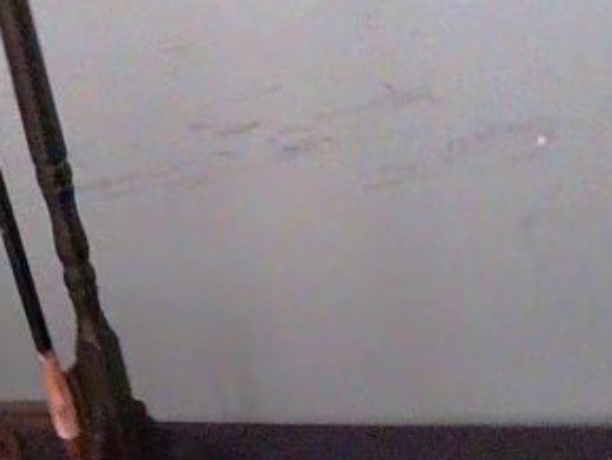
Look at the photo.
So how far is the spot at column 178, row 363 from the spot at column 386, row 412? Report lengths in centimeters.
I get 13.2 centimeters.

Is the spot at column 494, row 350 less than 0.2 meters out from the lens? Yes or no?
No

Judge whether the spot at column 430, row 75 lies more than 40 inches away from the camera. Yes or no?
No

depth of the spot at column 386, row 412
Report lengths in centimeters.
It's about 49.1 centimeters away.

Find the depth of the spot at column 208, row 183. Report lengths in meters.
Approximately 0.469 meters.

